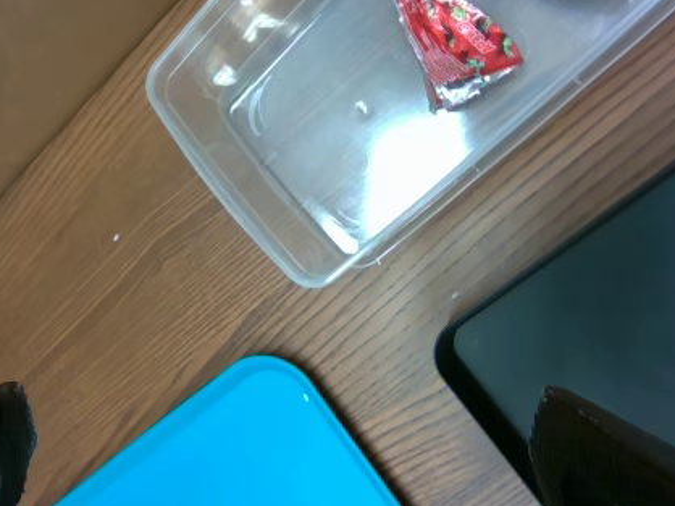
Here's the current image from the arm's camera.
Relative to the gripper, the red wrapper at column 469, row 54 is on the right.
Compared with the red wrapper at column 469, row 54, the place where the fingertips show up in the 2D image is lower.
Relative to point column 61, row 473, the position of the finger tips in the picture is higher.
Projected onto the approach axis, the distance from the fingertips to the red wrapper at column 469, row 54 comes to 293 millimeters.
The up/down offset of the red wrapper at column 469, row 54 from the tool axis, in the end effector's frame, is 28 millimeters up.
